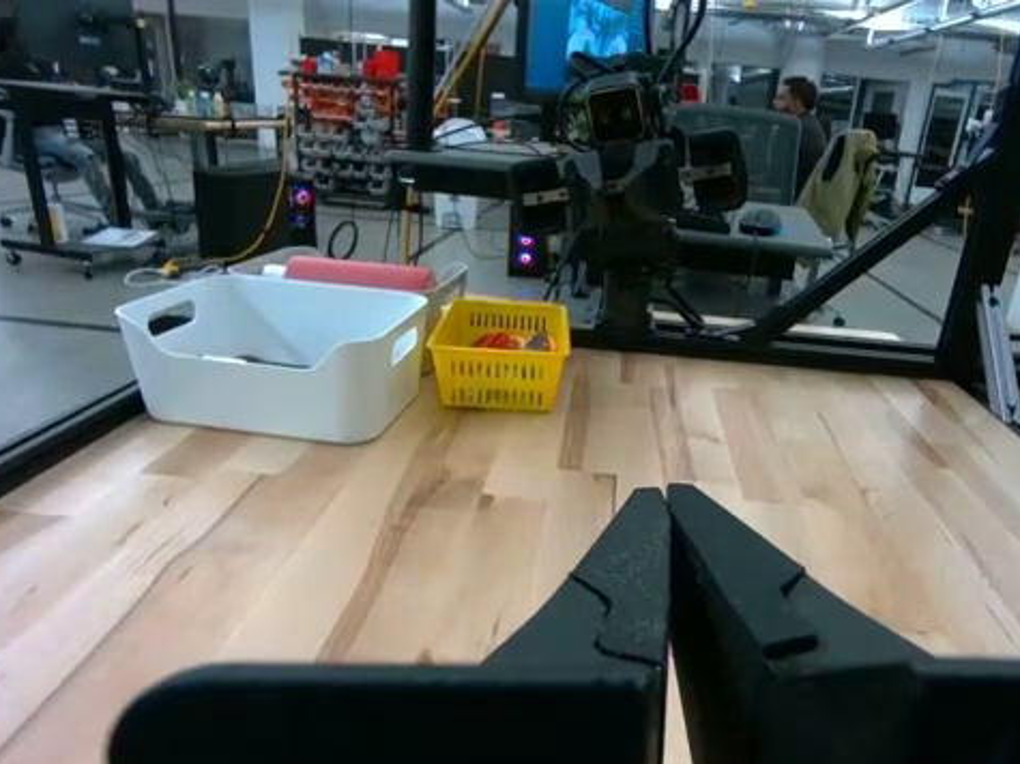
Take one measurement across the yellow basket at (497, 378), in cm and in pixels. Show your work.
True span: about 10.6 cm
Opposite edges: (432, 351), (565, 358)
Span in the image = sqrt((565 - 432)^2 + (358 - 351)^2) = 133 px
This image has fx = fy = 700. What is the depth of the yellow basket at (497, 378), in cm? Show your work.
Distance = focal length * true span / span in the image = 700 * 10.6 / 133 = 55.8 cm
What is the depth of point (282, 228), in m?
3.67
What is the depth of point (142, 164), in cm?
371.5
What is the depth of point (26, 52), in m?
3.26
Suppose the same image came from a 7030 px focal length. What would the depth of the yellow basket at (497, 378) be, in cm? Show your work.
Distance = focal length * true span / span in the image = 7030 * 10.6 / 133 = 560.3 cm
